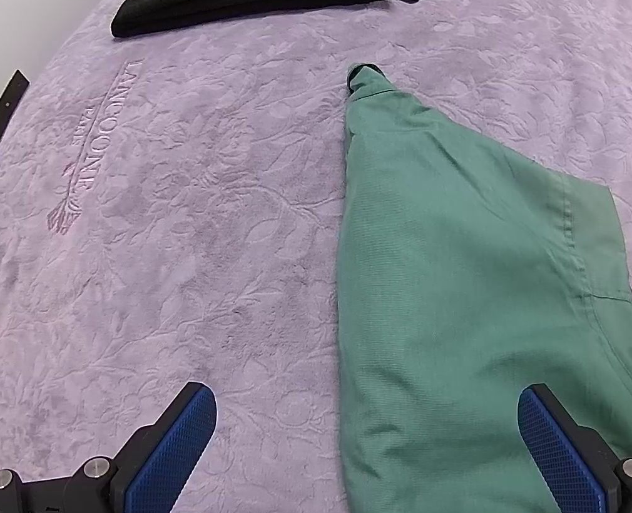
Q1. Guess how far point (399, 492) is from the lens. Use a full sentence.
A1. Point (399, 492) has a depth from the camera of 7.5 inches.

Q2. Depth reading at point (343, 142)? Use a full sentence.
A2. From the viewpoint of this photo, point (343, 142) is 13.5 inches away.

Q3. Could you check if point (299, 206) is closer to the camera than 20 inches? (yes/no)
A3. Yes

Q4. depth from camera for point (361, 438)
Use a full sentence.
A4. Seen from the camera, point (361, 438) lies at a depth of 8.1 inches.

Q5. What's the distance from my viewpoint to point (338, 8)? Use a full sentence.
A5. In this image, the depth of point (338, 8) is roughly 16.9 inches.

